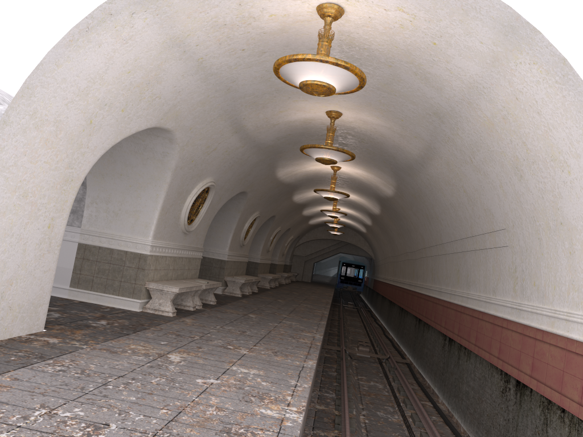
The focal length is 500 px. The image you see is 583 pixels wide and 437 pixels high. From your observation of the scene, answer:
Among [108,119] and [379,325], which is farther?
[379,325]

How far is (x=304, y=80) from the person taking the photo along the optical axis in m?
5.25

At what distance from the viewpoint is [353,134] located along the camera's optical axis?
1020cm

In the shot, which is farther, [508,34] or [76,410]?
[508,34]

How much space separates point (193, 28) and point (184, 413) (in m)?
3.91

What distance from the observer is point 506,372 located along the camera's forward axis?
6.55 metres

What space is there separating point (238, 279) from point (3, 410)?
11287 millimetres

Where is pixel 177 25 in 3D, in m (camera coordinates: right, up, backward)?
(-1.20, 2.02, -5.29)

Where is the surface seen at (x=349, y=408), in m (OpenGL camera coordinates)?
(0.94, -3.10, -8.24)

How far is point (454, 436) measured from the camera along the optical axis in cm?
791

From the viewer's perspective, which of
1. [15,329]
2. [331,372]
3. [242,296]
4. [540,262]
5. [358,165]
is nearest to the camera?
[15,329]

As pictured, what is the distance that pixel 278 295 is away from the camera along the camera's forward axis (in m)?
17.9

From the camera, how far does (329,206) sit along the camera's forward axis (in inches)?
908

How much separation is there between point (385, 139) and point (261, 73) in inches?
134

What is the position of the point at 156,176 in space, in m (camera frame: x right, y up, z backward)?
(-2.27, 0.70, -8.48)

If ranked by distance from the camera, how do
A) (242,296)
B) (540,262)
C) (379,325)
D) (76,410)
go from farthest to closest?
(379,325), (242,296), (540,262), (76,410)

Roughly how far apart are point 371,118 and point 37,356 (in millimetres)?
6355

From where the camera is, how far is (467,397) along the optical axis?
8463mm

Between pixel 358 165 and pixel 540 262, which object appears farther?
pixel 358 165

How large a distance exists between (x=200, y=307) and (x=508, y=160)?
6.70 metres

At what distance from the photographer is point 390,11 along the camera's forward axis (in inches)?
204

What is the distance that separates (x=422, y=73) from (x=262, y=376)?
404cm

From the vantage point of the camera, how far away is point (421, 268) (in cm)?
1445
